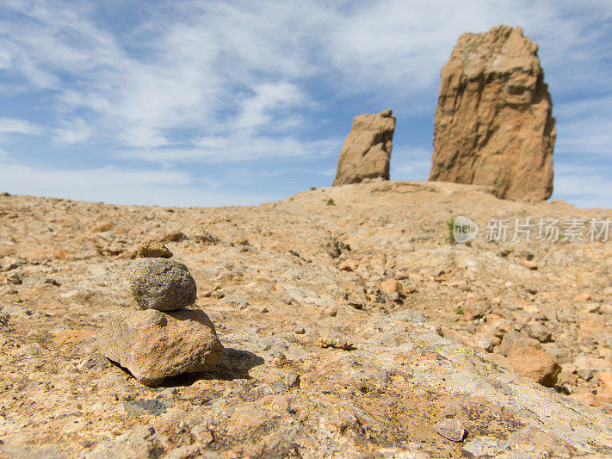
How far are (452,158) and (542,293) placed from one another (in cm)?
1827

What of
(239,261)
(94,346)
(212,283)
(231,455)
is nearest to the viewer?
(231,455)

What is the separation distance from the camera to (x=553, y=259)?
360 inches

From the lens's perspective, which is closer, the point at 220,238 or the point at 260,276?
the point at 260,276

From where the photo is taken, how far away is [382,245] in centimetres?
1049

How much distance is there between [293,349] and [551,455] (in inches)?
82.4

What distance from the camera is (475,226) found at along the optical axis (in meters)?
11.7

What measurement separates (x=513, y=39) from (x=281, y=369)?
26.1m

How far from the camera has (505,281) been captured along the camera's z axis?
8028 mm

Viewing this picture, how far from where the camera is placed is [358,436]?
7.41ft

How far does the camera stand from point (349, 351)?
374 cm

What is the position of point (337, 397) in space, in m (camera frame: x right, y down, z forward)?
(0.23, 1.20, 2.77)

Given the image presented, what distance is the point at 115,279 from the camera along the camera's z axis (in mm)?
5733

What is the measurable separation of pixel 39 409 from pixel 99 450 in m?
0.62

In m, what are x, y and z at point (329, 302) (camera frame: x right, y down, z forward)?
(0.34, 1.08, 5.74)

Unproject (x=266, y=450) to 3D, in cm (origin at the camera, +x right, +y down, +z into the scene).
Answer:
(-21, 115, 202)

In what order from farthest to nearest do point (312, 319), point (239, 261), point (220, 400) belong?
1. point (239, 261)
2. point (312, 319)
3. point (220, 400)

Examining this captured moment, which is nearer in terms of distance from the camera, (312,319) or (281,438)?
(281,438)

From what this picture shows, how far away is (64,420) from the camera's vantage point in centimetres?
216

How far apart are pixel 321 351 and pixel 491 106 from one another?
23865 mm

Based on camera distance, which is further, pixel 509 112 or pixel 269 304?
pixel 509 112

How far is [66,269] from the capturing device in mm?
5953

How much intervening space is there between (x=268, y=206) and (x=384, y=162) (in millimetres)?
8156
